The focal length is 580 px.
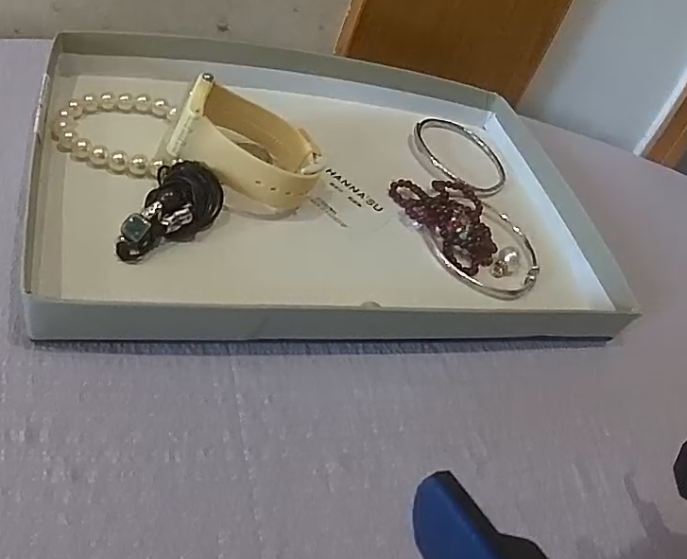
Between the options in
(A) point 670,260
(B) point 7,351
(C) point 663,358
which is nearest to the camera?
(B) point 7,351

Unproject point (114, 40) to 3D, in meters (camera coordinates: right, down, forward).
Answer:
(-0.118, -0.136, 0.284)

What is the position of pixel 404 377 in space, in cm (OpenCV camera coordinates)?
(2.6, 3.9, 23.4)

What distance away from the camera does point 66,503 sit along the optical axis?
0.151 m

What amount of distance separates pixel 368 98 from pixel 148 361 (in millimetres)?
239

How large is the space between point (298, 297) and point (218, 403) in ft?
0.200

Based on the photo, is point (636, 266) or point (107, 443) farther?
point (636, 266)

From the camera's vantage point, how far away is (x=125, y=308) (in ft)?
0.575

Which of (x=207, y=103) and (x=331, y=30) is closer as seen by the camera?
(x=207, y=103)

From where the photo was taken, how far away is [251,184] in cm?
24.4

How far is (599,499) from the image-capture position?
23.6cm

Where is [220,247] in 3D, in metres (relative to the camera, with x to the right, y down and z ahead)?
(-0.051, -0.014, 0.240)

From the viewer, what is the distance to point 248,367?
0.209 meters

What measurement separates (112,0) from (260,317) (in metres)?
0.256

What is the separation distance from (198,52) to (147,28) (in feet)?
0.231

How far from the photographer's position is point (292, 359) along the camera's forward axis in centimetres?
21.9

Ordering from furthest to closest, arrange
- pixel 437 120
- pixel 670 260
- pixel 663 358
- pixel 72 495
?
pixel 670 260
pixel 437 120
pixel 663 358
pixel 72 495

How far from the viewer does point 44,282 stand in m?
0.197

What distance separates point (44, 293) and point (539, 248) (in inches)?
10.57

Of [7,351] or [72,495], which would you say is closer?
[72,495]

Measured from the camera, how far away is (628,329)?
1.070ft

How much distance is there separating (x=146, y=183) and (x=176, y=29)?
0.163 m

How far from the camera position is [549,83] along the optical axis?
462 mm
